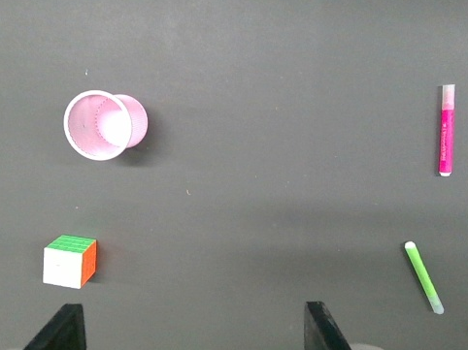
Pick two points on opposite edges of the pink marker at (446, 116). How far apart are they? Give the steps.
True size ≈ 13.2 cm
Edges: (445, 176), (448, 84)
Apparent size = √((448 − 445)² + (176 − 84)²) = 92 px
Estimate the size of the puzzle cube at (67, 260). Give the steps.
True size ≈ 8.0 cm
Edges: (43, 260), (96, 262)
Apparent size = √((96 − 43)² + (262 − 260)²) = 53 px
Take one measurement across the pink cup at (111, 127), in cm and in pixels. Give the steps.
True size ≈ 11.6 cm
Edges: (64, 119), (145, 133)
Apparent size = √((145 − 64)² + (133 − 119)²) = 82 px
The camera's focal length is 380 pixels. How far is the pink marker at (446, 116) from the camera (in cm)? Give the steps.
Distance = focal length × true size ÷ apparent size = 380 × 13.2 ÷ 92 = 54.5 cm
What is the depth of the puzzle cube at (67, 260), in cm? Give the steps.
Distance = focal length × true size ÷ apparent size = 380 × 8.0 ÷ 53 = 57.4 cm
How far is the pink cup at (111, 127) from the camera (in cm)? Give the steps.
Distance = focal length × true size ÷ apparent size = 380 × 11.6 ÷ 82 = 53.8 cm
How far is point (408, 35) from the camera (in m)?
0.523
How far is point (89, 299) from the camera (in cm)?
65.4
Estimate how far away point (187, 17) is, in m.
0.540
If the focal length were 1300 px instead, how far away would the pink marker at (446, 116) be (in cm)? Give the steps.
Distance = focal length × true size ÷ apparent size = 1300 × 13.2 ÷ 92 = 186.5 cm
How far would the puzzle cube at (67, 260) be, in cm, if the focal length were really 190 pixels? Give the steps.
Distance = focal length × true size ÷ apparent size = 190 × 8.0 ÷ 53 = 28.7 cm
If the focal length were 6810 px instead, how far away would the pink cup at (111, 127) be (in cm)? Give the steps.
Distance = focal length × true size ÷ apparent size = 6810 × 11.6 ÷ 82 = 963.4 cm
